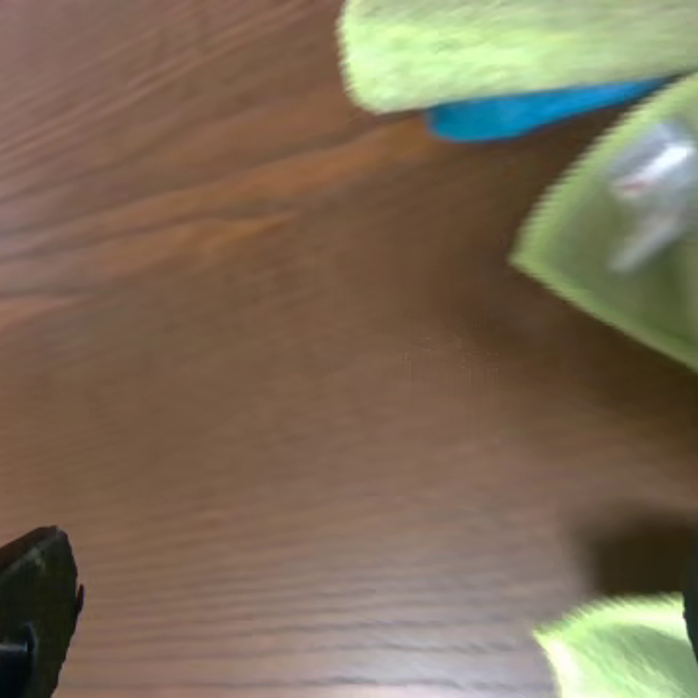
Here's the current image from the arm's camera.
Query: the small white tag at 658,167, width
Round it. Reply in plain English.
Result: The small white tag at 658,167 is roughly 2 centimeters across.
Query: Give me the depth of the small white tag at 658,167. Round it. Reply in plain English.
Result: The range from the camera to the small white tag at 658,167 is 15 centimeters.
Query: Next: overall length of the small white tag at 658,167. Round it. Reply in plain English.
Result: Physically, the small white tag at 658,167 is about 3 centimeters in length.
